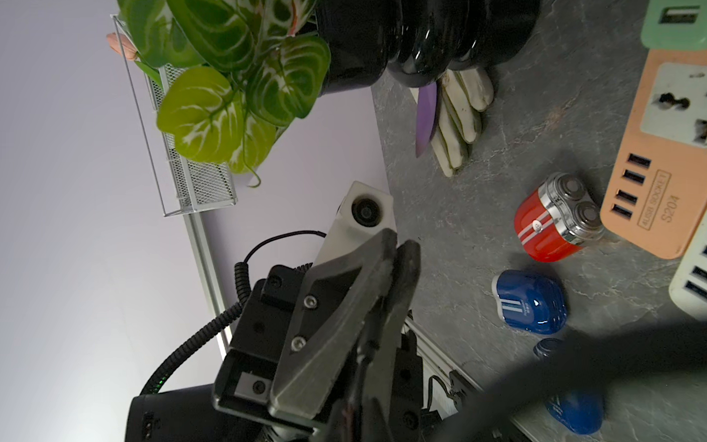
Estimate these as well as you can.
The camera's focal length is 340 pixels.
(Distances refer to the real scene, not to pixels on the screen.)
dist the spot at 439,355 to the spot at 3,120 - 83 cm.
distance from camera to the spot at 250,49 - 17 cm.
Distance (the spot at 439,31, the spot at 28,241) - 72 cm.
the spot at 390,117 camera range - 59 cm.
straight-line distance the spot at 390,117 to the spot at 102,65 - 50 cm.
distance camera to the spot at 439,355 - 62 cm.
farther item, the spot at 102,65 vs the spot at 439,31 - The spot at 102,65.
